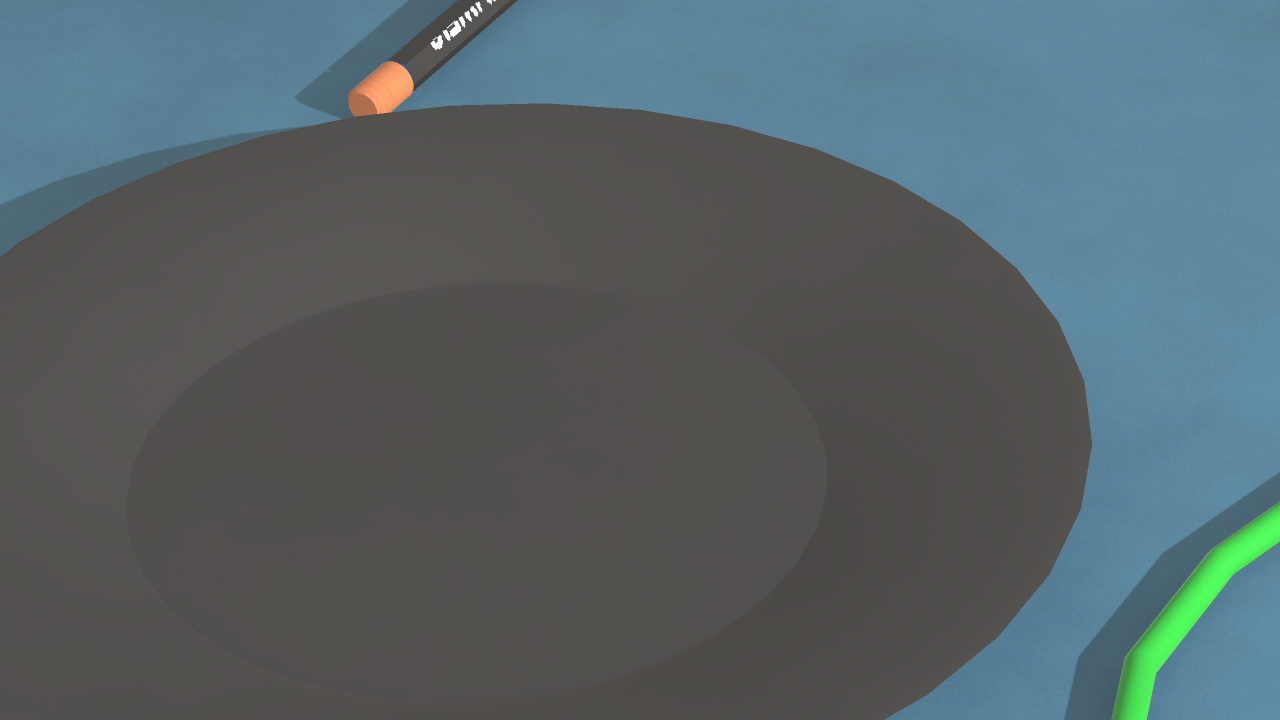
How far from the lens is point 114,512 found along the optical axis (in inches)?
31.63

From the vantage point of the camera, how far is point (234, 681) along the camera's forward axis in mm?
756

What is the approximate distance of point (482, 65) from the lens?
0.95 meters

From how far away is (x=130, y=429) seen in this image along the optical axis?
82.5cm

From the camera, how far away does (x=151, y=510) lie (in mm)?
805

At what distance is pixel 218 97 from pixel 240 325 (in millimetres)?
101

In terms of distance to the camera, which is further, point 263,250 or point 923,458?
point 263,250

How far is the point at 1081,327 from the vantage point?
0.85m

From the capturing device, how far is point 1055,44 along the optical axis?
37.22 inches

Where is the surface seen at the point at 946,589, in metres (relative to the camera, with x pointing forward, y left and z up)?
(0.760, -0.056, -0.042)

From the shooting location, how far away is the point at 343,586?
78.3 centimetres

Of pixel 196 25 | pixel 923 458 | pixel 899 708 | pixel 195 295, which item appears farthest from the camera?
pixel 196 25

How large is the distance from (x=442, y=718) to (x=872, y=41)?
261 mm

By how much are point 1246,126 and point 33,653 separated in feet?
1.02

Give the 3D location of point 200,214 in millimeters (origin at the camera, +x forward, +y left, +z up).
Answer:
(874, 93, 31)

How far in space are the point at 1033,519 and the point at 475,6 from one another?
0.781 ft

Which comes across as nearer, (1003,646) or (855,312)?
(1003,646)
